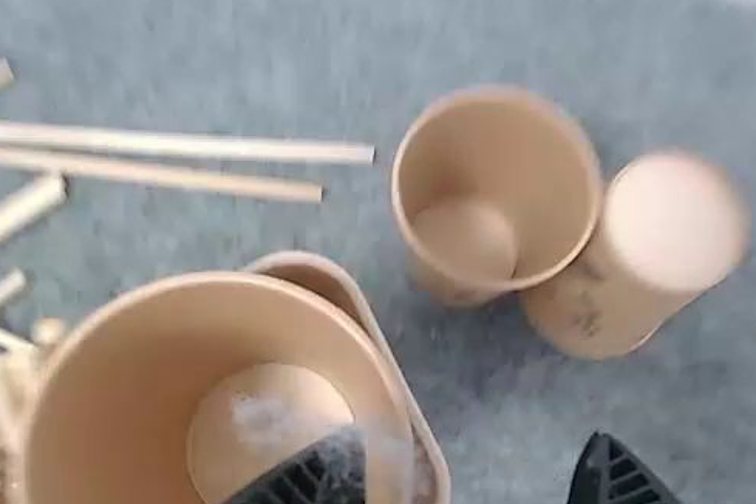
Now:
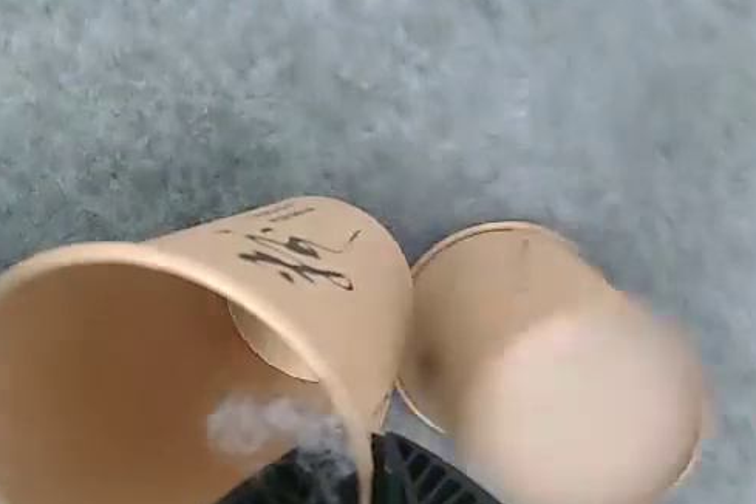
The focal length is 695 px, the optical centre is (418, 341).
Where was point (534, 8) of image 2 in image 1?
[672, 114]
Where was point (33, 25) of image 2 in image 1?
[371, 199]
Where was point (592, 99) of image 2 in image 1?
[729, 161]
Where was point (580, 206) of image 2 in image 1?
hidden
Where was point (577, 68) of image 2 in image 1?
[712, 144]
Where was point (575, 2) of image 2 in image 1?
[699, 103]
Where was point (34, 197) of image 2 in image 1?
[387, 299]
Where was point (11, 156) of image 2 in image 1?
[371, 277]
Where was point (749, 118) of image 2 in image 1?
out of view
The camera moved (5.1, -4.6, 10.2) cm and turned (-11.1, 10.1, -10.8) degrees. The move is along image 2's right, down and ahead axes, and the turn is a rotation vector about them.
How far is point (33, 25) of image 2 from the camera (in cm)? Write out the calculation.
Same point in image 1: (371, 199)
Lens distortion: small
Without the rotation = (371, 199) rotated by (11.1, -10.1, 10.8) degrees = (282, 27)
Disparity in x = 282 - 33 = 249 px
Pixels from centre = 282 - 418 = -136 px
Depth = (focal length * move right - pixels from centre * move ahead) / disparity = (695 * 5.1 - (-136) * 10.2) / 249 = (3544.5 - (-1387.2)) / 249 = 4931.7 / 249 = 19.8 cm
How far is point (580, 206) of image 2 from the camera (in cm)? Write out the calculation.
Same point in image 1: hidden, so can't triangulate
Depth ~ 24.5 cm
